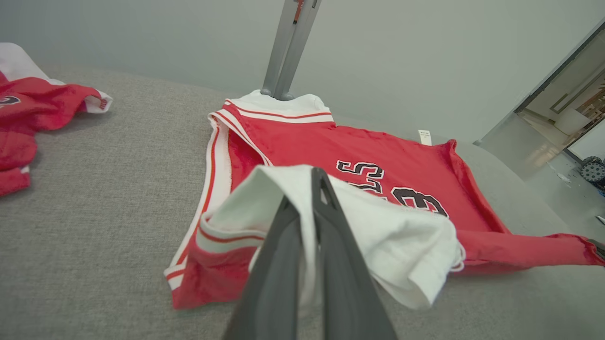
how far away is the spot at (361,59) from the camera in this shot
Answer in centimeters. 64 centimeters
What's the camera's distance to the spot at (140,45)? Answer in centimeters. 50 centimeters
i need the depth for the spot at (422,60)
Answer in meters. 0.69 meters
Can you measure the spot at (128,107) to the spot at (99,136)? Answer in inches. 2 inches
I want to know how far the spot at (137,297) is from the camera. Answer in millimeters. 133 millimeters
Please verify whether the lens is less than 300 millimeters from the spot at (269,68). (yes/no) no
